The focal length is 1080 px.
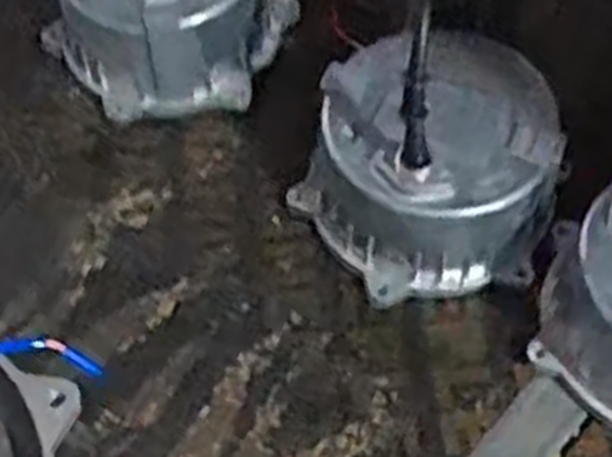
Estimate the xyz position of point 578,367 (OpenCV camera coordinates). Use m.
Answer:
(0.150, 0.077, 0.598)

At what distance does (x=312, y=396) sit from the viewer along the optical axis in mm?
612

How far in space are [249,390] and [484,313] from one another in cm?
14.7

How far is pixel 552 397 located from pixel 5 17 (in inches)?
17.50

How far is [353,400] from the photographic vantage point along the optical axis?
61.0 cm

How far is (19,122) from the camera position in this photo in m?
0.715

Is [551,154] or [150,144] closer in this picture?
[551,154]

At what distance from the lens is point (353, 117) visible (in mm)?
618

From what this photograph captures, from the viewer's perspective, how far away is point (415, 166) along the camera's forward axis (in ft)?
1.904

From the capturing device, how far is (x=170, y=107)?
2.350ft

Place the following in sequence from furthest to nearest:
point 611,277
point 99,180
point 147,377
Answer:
point 99,180 > point 147,377 > point 611,277

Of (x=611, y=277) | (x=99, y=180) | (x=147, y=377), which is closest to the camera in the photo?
(x=611, y=277)

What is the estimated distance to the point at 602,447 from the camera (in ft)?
1.947

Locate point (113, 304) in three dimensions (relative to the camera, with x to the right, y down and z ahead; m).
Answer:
(-0.115, 0.046, 0.646)

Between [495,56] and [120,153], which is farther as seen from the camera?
[120,153]

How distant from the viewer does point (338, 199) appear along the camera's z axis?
2.089 feet

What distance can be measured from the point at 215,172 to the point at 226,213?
39 mm

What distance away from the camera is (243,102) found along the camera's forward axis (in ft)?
2.384

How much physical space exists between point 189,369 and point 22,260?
0.410 ft

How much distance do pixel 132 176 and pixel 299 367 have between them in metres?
0.173

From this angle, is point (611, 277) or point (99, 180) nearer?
point (611, 277)

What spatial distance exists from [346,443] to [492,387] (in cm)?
9.0

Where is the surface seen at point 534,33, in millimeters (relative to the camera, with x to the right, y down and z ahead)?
(139, -119, 676)
